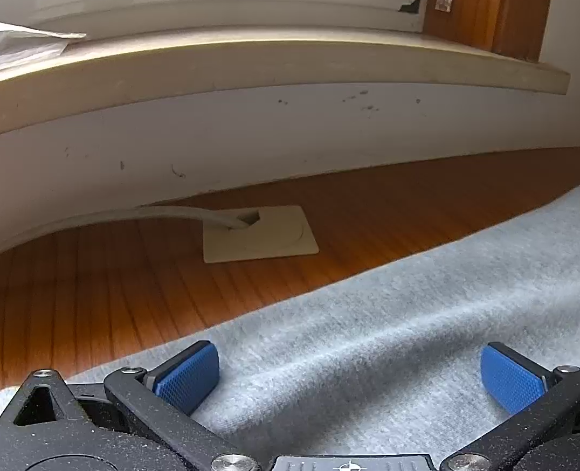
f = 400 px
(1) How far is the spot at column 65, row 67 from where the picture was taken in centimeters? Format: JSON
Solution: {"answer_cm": 17.4}
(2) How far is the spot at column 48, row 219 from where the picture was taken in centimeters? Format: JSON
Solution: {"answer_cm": 24.4}
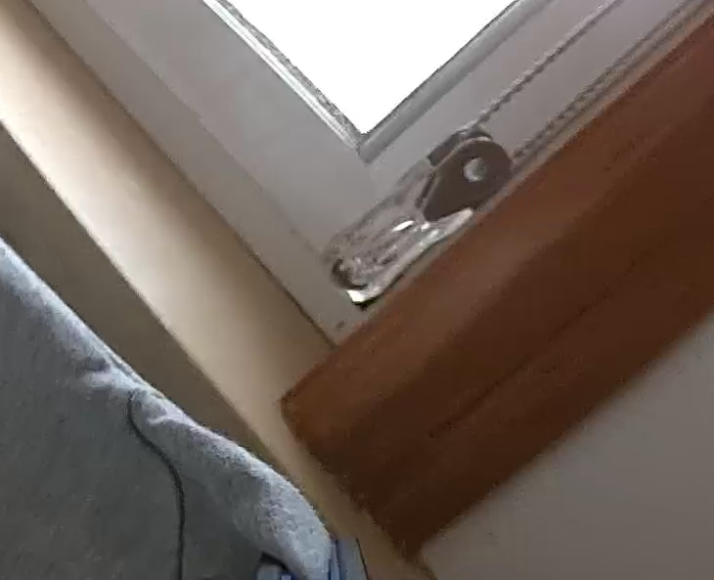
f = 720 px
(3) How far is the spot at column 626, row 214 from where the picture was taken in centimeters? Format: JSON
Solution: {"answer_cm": 21.4}
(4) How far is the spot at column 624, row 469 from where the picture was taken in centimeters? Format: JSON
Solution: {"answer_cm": 21.9}
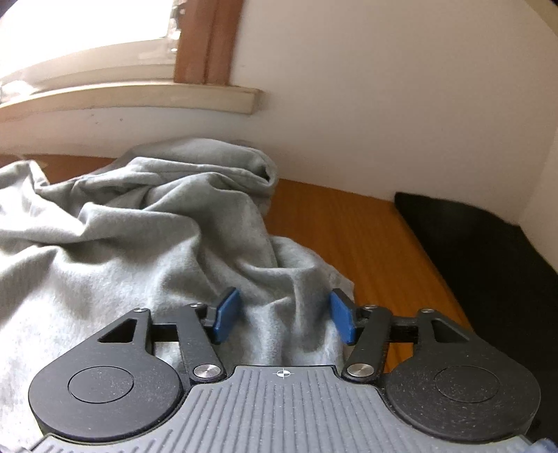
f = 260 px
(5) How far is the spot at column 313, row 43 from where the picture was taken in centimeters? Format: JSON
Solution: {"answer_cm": 25.2}
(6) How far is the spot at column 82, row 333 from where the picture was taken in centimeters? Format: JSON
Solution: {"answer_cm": 9.8}
